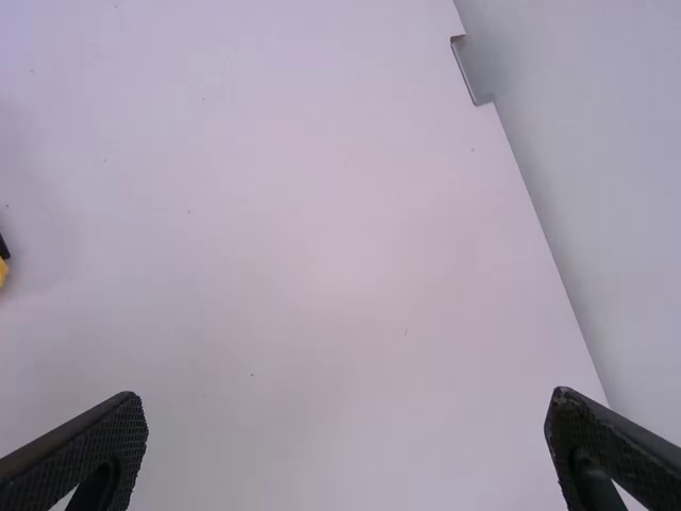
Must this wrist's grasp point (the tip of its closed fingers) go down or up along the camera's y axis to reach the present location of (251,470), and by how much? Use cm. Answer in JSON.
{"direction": "down", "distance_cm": 7.5}

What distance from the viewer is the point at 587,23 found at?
0.335 m

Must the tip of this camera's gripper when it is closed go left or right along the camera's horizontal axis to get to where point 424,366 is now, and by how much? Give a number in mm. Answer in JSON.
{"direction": "right", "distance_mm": 57}

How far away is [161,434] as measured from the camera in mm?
197

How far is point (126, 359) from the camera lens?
193 mm

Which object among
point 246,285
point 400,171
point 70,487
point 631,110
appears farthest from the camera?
point 631,110

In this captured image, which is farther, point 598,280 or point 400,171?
point 598,280

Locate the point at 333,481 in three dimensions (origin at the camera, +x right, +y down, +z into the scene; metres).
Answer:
(-0.005, 0.129, 0.243)

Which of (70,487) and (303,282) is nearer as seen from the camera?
(70,487)

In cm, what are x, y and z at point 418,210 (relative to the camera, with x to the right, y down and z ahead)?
(5.8, -3.8, 31.6)

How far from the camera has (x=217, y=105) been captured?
0.238 m

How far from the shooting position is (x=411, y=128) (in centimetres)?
32.6

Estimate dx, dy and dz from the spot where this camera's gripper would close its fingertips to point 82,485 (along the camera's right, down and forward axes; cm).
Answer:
(-5.2, 1.0, -1.3)

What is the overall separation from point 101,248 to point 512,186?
34.3cm

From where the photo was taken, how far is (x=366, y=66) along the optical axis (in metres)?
0.309

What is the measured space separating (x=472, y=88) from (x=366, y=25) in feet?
0.403

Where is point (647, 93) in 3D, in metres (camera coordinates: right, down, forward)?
(0.240, -0.131, 0.324)

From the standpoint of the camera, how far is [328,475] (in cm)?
24.1

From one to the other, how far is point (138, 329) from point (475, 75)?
1.176 feet

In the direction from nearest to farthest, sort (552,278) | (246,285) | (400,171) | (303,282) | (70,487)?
(70,487) < (246,285) < (303,282) < (400,171) < (552,278)

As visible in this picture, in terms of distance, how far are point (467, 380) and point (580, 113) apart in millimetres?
253

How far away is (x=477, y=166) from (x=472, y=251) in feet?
0.260

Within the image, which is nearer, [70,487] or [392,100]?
[70,487]

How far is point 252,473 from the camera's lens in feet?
0.715

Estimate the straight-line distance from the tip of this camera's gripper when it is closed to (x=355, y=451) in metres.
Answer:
0.179

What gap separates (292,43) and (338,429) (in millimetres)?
248

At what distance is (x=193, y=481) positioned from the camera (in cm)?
20.1
